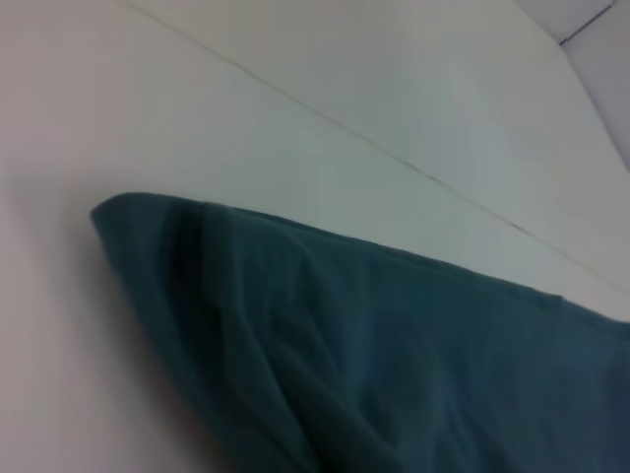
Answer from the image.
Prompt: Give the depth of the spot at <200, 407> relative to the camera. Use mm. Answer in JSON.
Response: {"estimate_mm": 204}

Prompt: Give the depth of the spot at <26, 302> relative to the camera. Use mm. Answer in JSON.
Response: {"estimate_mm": 182}

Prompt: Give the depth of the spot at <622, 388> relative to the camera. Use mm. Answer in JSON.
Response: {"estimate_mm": 463}

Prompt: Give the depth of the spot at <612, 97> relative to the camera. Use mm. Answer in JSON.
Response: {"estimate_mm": 988}

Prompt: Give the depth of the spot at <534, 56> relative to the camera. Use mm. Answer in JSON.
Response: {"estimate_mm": 879}

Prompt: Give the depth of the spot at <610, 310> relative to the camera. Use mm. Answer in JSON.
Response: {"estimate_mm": 545}

